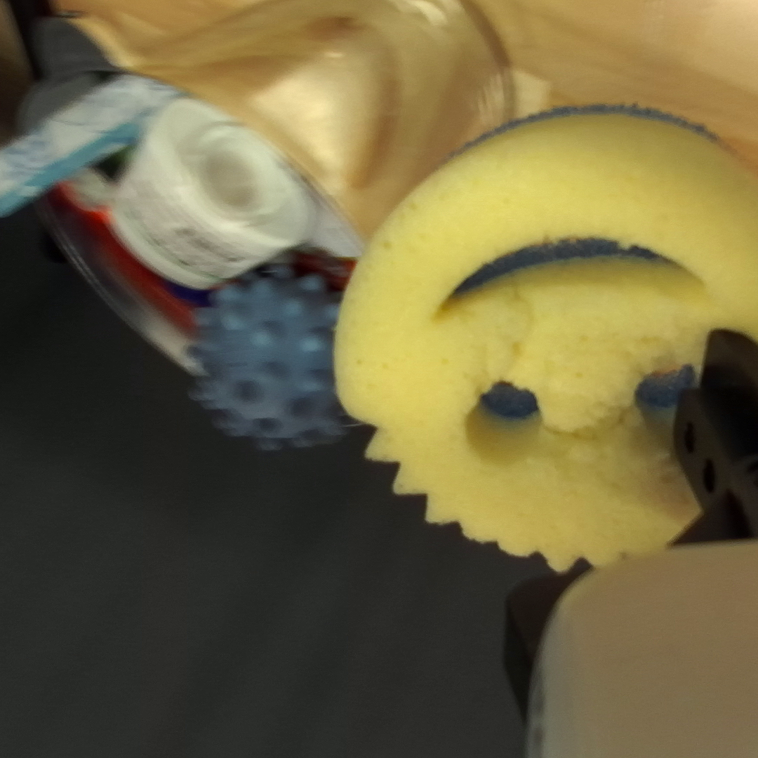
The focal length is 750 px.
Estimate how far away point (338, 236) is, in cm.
27.7
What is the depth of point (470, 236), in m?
0.138
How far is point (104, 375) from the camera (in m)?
0.588
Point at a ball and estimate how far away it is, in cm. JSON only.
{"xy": [266, 369], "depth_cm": 28.6}
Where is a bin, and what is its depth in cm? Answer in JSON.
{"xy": [413, 94], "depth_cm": 29.4}
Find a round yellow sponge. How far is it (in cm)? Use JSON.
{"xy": [561, 347], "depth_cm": 15.3}
